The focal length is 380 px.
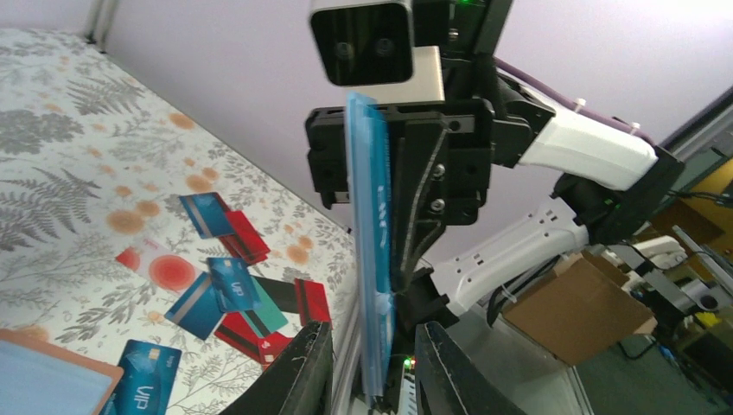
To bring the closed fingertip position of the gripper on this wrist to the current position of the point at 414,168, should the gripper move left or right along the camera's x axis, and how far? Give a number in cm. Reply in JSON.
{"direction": "right", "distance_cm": 1.9}

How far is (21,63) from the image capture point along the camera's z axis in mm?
559

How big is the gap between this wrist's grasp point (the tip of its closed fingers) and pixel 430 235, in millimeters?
99

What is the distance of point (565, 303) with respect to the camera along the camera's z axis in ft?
2.703

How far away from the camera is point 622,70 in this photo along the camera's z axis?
623 mm

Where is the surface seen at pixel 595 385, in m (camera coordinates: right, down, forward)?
(1.566, 1.233, 2.553)

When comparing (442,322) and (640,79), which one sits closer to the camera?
(442,322)

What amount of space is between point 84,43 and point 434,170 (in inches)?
32.22

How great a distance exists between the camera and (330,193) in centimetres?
22.7

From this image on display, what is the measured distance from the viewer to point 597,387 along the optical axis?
2546 millimetres

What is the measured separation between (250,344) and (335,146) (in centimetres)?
34.7

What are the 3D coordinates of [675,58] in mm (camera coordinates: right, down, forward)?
(500, -240, 602)

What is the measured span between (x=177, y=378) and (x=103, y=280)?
0.445ft

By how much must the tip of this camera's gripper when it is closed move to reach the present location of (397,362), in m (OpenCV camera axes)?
(0.040, 0.192, 0.446)

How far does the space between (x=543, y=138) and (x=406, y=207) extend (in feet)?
0.750

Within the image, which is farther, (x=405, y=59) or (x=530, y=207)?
(x=530, y=207)

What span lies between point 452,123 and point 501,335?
2.488 feet

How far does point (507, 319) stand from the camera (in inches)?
33.95

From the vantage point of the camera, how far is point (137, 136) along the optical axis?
59.7 cm

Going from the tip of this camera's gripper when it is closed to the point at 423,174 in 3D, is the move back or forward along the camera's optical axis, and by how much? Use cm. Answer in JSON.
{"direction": "forward", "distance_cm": 6.9}

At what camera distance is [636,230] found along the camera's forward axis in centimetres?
43.9

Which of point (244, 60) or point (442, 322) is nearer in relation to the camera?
point (442, 322)

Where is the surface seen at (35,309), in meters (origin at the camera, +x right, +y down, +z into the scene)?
(-0.311, 0.097, 0.347)

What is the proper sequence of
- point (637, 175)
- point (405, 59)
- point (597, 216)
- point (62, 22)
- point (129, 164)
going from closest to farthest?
1. point (405, 59)
2. point (637, 175)
3. point (597, 216)
4. point (129, 164)
5. point (62, 22)

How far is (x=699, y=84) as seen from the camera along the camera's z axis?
2.002 feet

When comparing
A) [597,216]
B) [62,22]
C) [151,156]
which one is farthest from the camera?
[62,22]

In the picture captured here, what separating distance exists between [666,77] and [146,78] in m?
0.945
